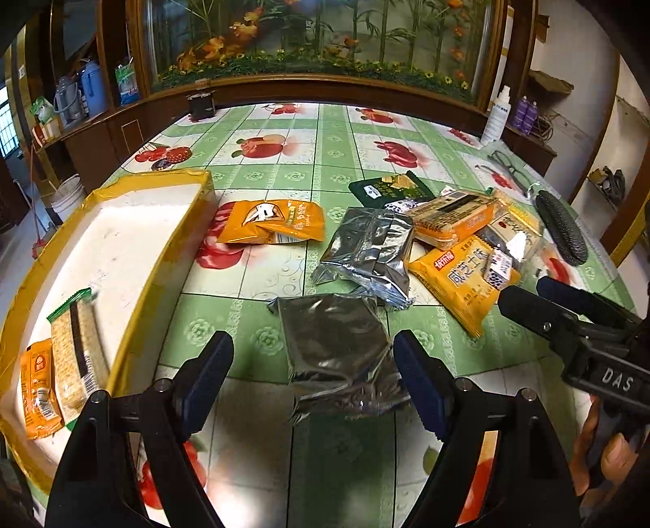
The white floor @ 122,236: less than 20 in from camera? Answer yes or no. yes
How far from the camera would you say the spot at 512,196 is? 12.0 in
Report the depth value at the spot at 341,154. 12.5 in
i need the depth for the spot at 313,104 18.7 in
